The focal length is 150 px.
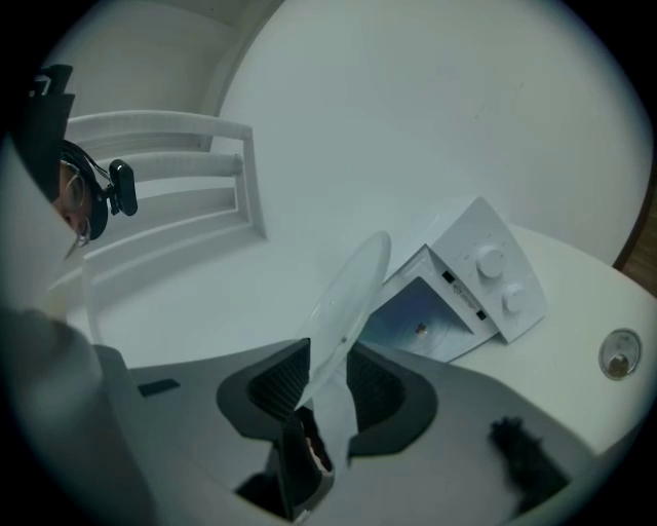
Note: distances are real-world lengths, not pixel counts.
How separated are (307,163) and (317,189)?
12.7 centimetres

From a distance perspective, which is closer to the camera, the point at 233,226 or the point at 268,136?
the point at 268,136

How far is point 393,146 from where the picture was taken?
438mm

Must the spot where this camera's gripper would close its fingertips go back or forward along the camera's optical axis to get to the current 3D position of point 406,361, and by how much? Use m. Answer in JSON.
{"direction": "back", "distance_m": 0.037}

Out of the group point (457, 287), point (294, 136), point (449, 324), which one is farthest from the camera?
point (294, 136)

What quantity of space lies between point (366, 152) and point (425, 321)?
0.596 m

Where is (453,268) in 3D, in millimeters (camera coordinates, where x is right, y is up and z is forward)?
(164, -7, 175)

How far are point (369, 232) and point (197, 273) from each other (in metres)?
0.742

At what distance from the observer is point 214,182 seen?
775 millimetres

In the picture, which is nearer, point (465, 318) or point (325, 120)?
point (465, 318)

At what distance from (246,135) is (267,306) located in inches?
37.17

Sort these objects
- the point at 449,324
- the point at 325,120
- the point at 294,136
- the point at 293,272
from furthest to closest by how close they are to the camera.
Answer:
the point at 293,272
the point at 294,136
the point at 325,120
the point at 449,324

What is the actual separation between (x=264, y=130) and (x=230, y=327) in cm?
94.7

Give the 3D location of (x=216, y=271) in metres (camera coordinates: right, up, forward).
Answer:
(-0.507, -0.037, 0.603)

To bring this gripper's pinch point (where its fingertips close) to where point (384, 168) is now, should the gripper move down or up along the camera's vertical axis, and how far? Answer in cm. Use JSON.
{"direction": "up", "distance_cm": 38.6}

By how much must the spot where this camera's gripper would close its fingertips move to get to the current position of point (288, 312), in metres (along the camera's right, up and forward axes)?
(-0.175, -0.167, 0.555)

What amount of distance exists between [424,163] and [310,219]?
0.511 m

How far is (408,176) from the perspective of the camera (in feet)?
1.499

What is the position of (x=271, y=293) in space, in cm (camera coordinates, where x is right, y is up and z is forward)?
(-26.8, -13.7, 68.2)

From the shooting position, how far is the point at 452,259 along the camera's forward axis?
172mm

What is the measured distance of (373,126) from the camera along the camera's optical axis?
0.439m

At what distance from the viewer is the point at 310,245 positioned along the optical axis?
75.6 centimetres

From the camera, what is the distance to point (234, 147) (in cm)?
77.1

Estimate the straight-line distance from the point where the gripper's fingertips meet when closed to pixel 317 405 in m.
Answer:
0.290

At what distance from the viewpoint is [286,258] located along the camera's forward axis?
2.862 ft

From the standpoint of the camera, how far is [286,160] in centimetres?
64.8
